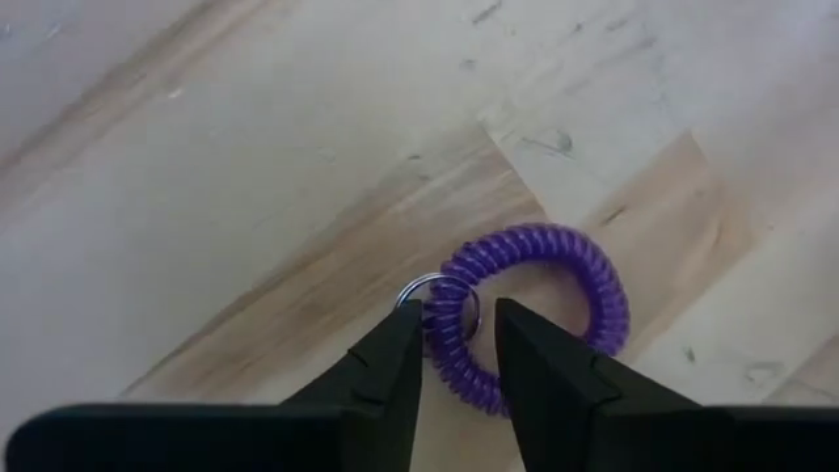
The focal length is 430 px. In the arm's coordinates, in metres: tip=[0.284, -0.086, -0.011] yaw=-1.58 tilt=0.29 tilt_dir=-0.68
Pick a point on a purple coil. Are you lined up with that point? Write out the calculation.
Purple coil: at (546, 243)
Spot straight below the gripper: (462, 313)
Gap right in the image: about 0.022 m
Gap up in the image: about 0.018 m
Image right, in the arm's axes = (cos(yaw), sin(yaw)) = (cos(-1.58), sin(-1.58)) = (-0.009, -1.000)
Image up, in the arm's axes = (-sin(yaw), cos(yaw)) = (1.000, -0.009)
Move = gap right * image right + gap up * image up = 0.022 * (-0.009, -1.000) + 0.018 * (1.000, -0.009) = (0.018, -0.022) m
Target = tip + move = (0.284, -0.086) + (0.018, -0.022) = (0.302, -0.108) m
Length of the move = sqrt(0.018^2 + (-0.022)^2) = 0.028 m
Lined up (within 0.02 m)? 0.028 >= 0.02, so no
